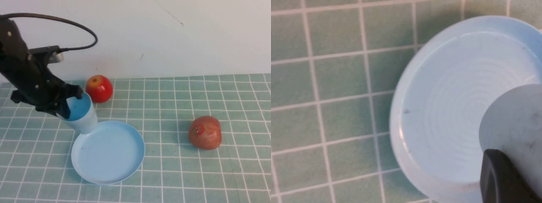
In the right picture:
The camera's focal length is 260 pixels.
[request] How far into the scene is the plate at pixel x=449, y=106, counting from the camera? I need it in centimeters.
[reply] Roughly 26.8 centimeters
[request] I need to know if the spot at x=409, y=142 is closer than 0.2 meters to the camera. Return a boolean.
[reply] False
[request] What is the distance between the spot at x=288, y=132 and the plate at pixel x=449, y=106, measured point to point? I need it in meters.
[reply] Roughly 0.160 meters
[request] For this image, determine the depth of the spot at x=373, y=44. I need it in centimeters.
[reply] Roughly 25.3 centimeters
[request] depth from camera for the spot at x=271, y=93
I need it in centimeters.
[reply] Roughly 24.2 centimeters
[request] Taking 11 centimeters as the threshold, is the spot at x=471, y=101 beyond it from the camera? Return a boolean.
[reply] True
